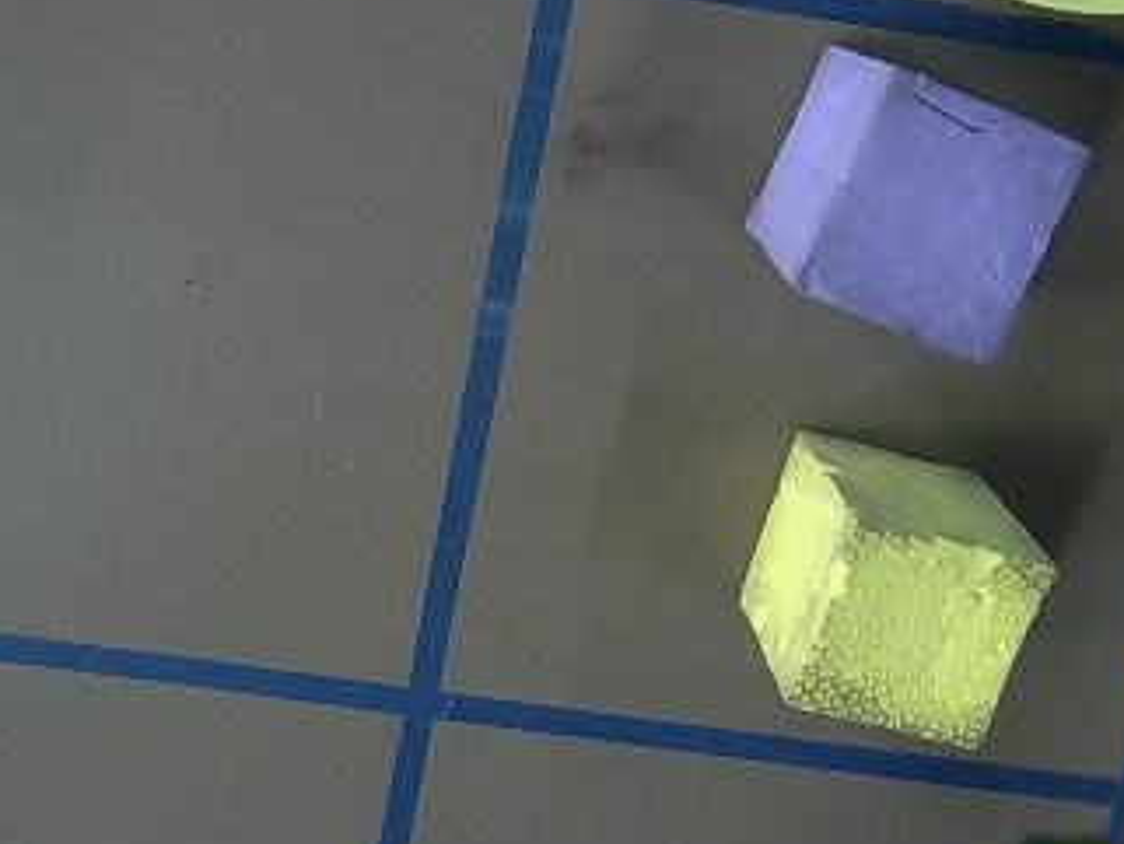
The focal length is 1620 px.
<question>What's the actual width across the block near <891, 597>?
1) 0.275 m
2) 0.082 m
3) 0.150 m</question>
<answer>2</answer>
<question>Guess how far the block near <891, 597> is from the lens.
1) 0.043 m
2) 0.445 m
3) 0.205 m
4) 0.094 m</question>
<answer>2</answer>
